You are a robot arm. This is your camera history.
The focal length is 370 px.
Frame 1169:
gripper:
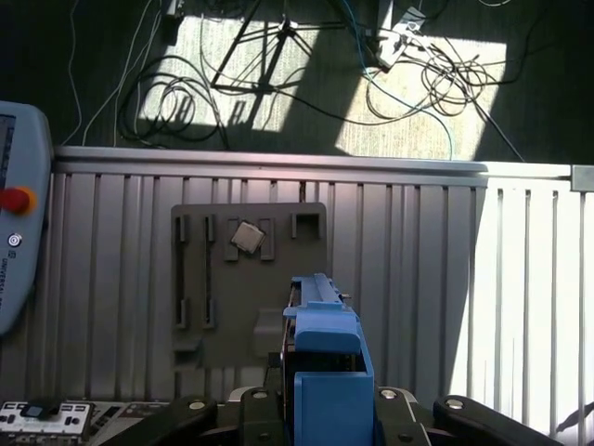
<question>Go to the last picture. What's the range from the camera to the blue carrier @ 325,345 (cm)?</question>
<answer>11.0 centimetres</answer>
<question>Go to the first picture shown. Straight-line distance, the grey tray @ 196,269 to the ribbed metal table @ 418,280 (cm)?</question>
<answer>30.1 centimetres</answer>
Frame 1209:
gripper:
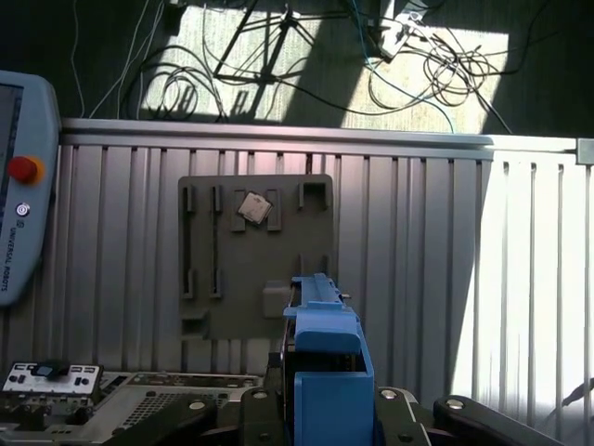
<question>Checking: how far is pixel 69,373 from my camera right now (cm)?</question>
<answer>36.1 centimetres</answer>
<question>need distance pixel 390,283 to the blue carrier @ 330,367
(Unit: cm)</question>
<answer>40.8 centimetres</answer>
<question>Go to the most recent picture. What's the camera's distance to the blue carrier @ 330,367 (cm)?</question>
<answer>11.4 centimetres</answer>
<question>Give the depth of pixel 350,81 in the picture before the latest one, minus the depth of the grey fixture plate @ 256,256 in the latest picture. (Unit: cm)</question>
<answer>87.8 centimetres</answer>
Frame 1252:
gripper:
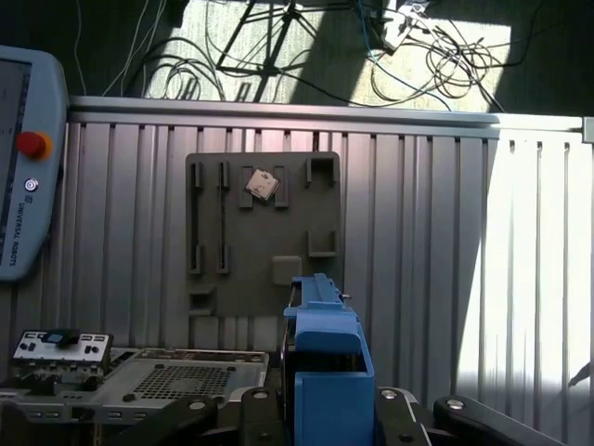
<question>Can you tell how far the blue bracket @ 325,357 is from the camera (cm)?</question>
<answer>11.5 centimetres</answer>
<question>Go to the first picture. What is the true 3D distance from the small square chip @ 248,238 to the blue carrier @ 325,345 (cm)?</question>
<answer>37.6 centimetres</answer>
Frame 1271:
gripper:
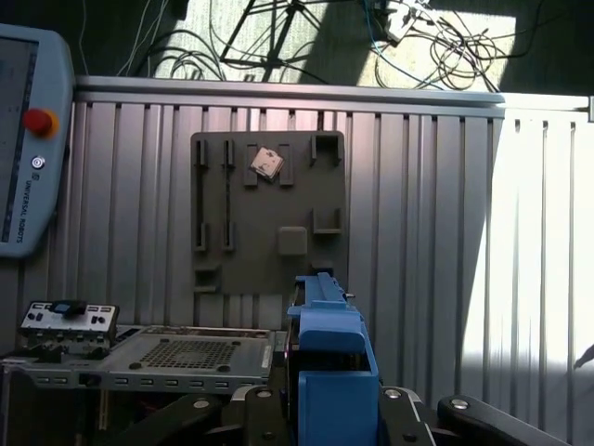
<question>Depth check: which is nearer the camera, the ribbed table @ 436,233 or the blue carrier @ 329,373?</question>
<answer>The blue carrier</answer>
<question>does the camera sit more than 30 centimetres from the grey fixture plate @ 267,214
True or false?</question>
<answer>True</answer>
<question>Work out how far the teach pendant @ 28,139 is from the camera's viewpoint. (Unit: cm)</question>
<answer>46.1 centimetres</answer>
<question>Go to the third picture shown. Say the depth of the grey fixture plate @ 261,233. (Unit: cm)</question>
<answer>48.9 centimetres</answer>
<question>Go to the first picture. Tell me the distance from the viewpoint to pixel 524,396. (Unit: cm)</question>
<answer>50.7 centimetres</answer>
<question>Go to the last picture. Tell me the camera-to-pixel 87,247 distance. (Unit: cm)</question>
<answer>49.4 centimetres</answer>
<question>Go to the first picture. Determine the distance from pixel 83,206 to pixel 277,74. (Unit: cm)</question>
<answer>104.2 centimetres</answer>
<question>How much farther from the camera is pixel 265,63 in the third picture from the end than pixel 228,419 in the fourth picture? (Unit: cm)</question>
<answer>125.3 centimetres</answer>
